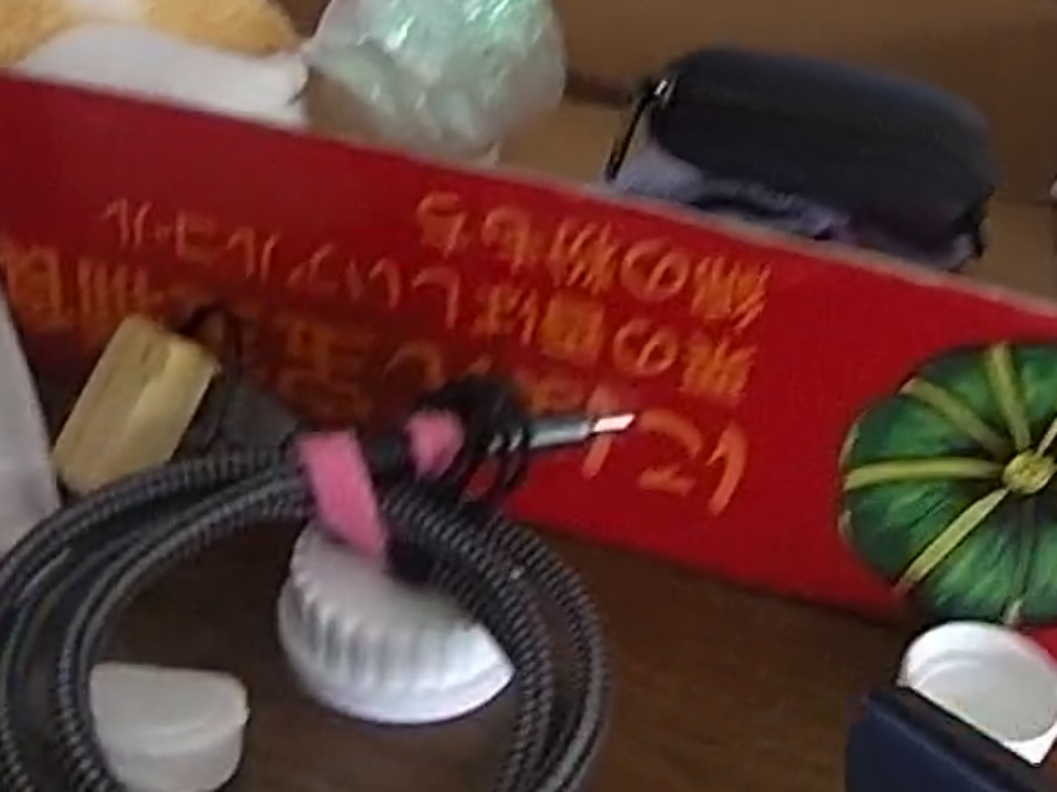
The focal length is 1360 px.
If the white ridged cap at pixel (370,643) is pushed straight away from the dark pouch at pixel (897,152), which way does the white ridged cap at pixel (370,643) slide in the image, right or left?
left
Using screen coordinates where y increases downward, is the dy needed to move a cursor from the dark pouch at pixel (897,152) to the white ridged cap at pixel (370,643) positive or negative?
positive
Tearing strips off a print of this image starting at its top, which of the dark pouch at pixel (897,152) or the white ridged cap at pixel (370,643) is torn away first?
the dark pouch
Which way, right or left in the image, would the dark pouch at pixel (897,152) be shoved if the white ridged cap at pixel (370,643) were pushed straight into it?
right
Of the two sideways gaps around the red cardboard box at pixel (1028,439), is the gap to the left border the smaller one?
no
